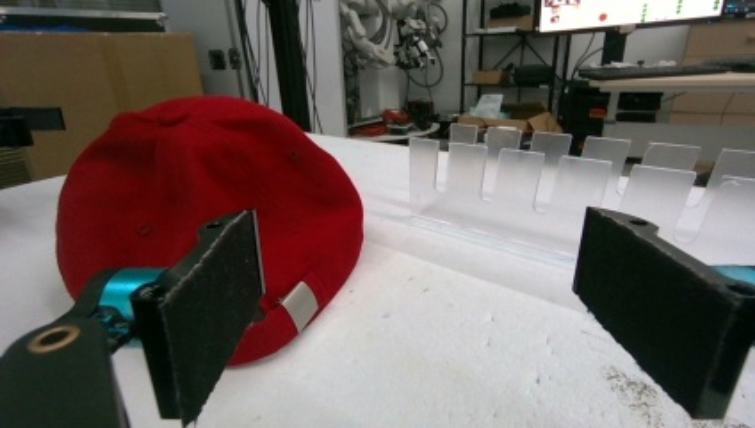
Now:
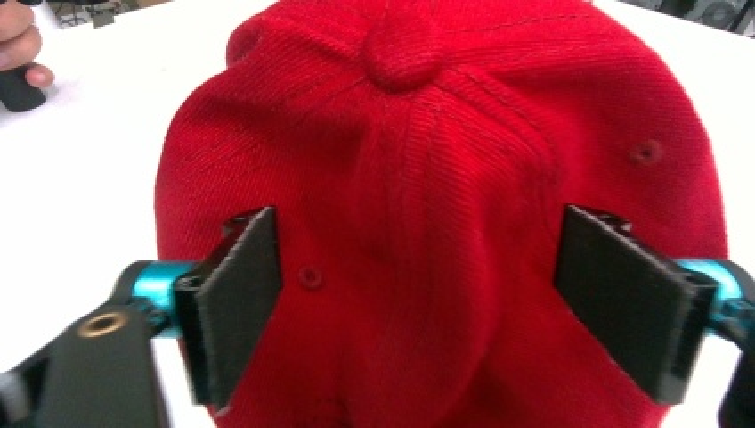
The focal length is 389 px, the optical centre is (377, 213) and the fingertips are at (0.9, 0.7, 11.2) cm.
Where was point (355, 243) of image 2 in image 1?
[159, 200]
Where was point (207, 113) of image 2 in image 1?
[93, 154]
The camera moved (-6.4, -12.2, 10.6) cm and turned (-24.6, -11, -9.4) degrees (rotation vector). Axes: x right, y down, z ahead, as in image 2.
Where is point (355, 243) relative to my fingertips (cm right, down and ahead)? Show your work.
Match in image 1: (159, 200)
Lens distortion: small
Without the rotation = (159, 200) rotated by (24.6, 11, 9.4) degrees = (247, -4)
Shift in y = -4 - 243 = -247 px
Pixels from centre = -4 - 213 = -217 px
Depth = (focal length * move down - pixels from centre * move ahead) / shift = (389 * (-12.2) - (-217) * 10.6) / (-247) = (-4745.8 - (-2300.2)) / (-247) = -2445.6 / (-247) = 9.9 cm
Right of the camera = (x - centre x) * depth / focal length = (355 - 377) * 9.9 / 389 = -0.6 cm
Down from the camera = (y - centre y) * depth / focal length = (243 - 213) * 9.9 / 389 = 0.8 cm
From the fingertips = (right, down, depth) - fingertips = (-0.6, 0.8, 9.9) - (0.9, 0.7, 11.2) = (-1.5, 0.1, -1.3) cm
Would the fingertips close on that exact spot? yes
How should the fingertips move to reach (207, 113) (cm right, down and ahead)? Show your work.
Match in image 1: (93, 154)
Lens distortion: small
Without the rotation = (93, 154) rotated by (24.6, 11, 9.4) degrees = (181, -68)
Shift in y = -68 - 113 = -181 px
Pixels from centre = -68 - 213 = -281 px
Depth = (focal length * move down - pixels from centre * move ahead) / shift = (389 * (-12.2) - (-281) * 10.6) / (-181) = (-4745.8 - (-2978.6)) / (-181) = -1767.2 / (-181) = 9.8 cm
Right of the camera = (x - centre x) * depth / focal length = (207 - 377) * 9.8 / 389 = -4.3 cm
Down from the camera = (y - centre y) * depth / focal length = (113 - 213) * 9.8 / 389 = -2.5 cm
From the fingertips = (right, down, depth) - fingertips = (-4.3, -2.5, 9.8) - (0.9, 0.7, 11.2) = (-5.2, -3.2, -1.4) cm
Would the fingertips close on that exact spot? no
